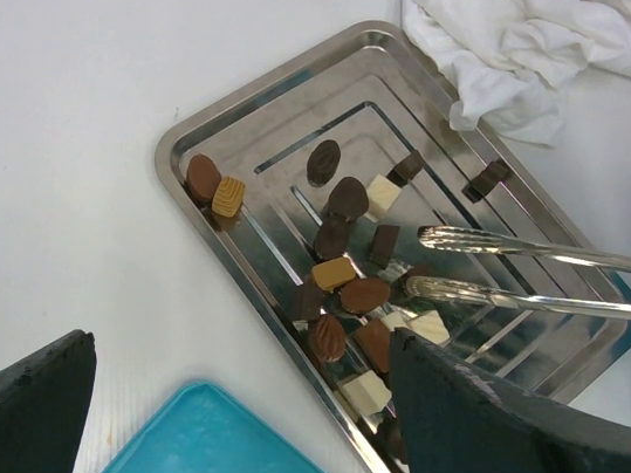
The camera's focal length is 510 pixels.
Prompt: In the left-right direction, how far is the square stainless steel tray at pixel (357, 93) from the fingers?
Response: Right: 10.1 cm

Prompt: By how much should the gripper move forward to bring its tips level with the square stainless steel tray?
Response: 32.0 cm

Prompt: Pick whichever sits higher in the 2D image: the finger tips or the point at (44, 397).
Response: The finger tips

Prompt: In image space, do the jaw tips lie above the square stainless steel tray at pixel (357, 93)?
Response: No

